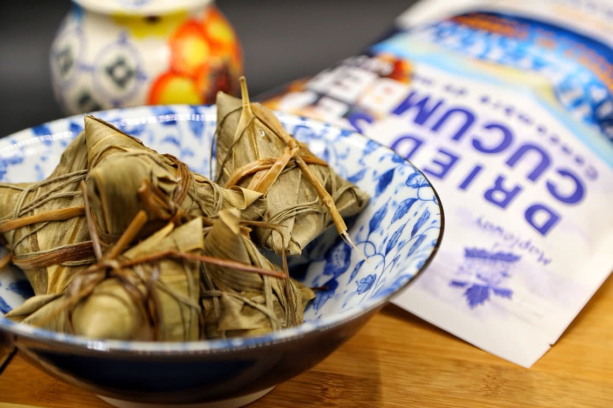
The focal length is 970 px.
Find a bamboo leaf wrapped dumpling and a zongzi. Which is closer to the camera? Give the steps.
Bamboo leaf wrapped dumpling: pixel (131, 294), depth ≈ 32.8 cm
Zongzi: pixel (280, 175), depth ≈ 39.8 cm
Comparison: 32.8 < 39.8
Answer: bamboo leaf wrapped dumpling
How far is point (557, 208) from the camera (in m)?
0.488
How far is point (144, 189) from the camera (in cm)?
33.7
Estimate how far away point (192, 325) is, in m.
0.339
